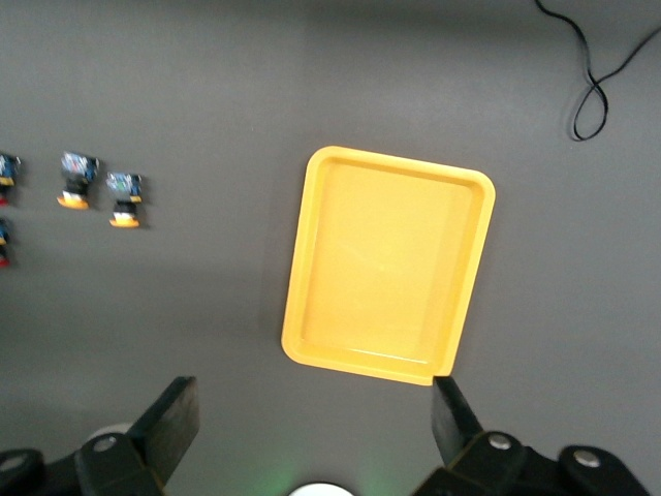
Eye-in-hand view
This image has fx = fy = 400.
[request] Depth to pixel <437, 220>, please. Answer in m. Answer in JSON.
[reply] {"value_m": 0.590}
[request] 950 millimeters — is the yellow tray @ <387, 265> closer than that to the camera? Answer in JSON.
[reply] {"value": true}
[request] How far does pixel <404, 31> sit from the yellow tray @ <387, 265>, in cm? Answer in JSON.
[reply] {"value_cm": 32.8}
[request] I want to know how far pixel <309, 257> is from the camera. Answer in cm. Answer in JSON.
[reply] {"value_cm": 60.4}
